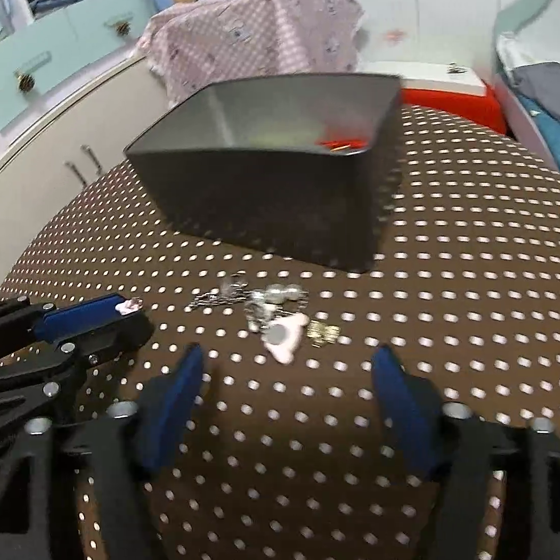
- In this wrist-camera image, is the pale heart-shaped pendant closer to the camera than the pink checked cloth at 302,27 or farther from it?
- Closer
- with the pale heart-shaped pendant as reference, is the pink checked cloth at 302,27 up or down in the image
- Up
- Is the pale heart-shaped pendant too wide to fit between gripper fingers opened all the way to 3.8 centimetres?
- No
